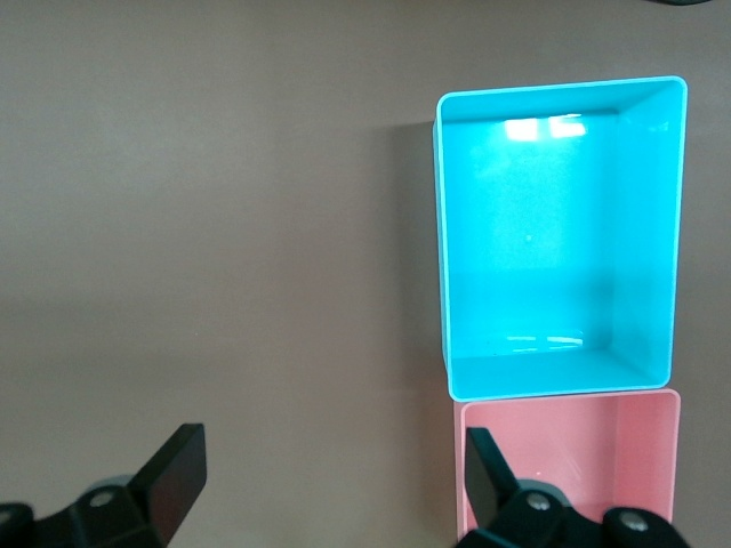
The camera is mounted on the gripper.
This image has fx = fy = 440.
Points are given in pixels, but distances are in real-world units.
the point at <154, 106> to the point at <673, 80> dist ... 552 mm
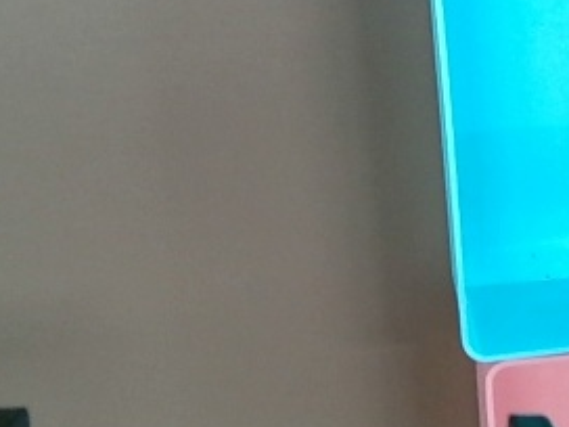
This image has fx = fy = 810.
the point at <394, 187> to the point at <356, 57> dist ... 95 mm
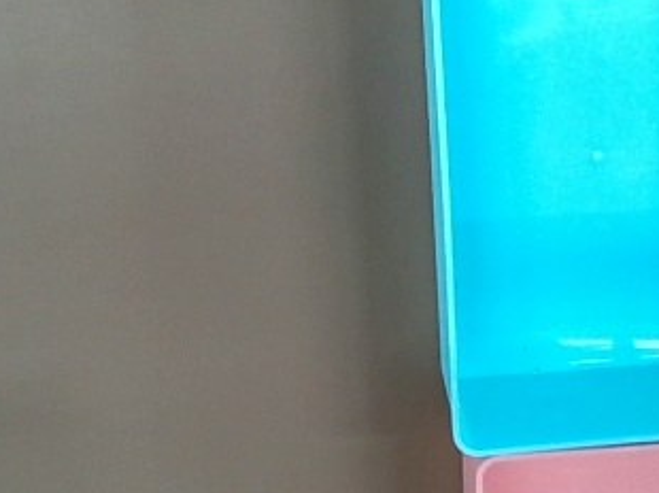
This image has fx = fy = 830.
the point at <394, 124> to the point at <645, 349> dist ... 242 mm
